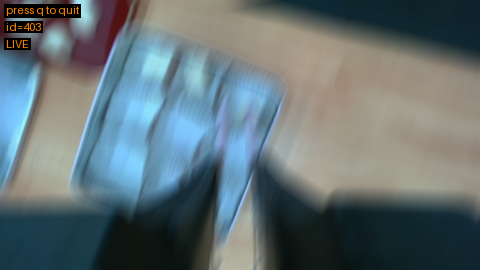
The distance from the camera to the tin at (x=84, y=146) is 0.255 m.
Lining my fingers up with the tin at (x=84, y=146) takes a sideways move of 0.161 m left.
